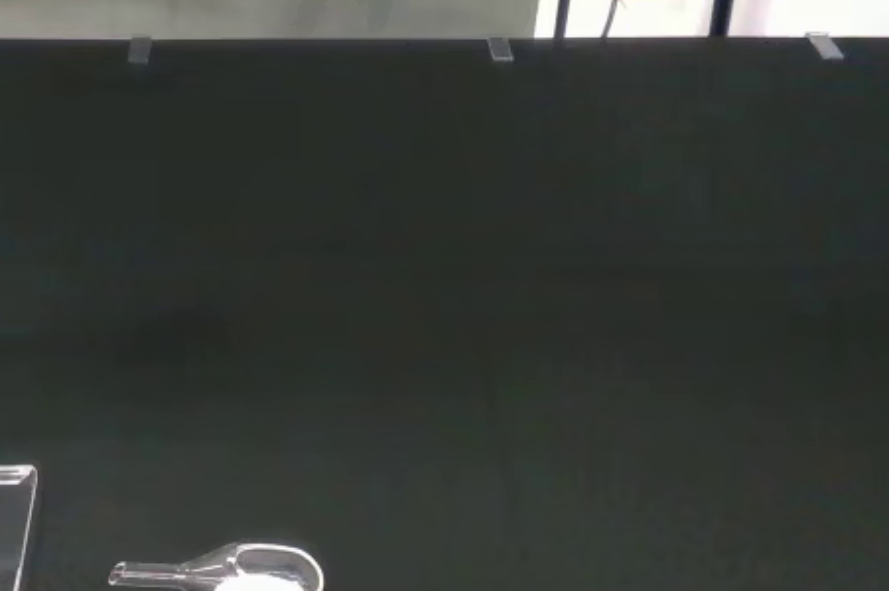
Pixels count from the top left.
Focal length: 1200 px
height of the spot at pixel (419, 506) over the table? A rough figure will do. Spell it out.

Zero inches.

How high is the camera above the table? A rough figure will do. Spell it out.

Twenty inches.

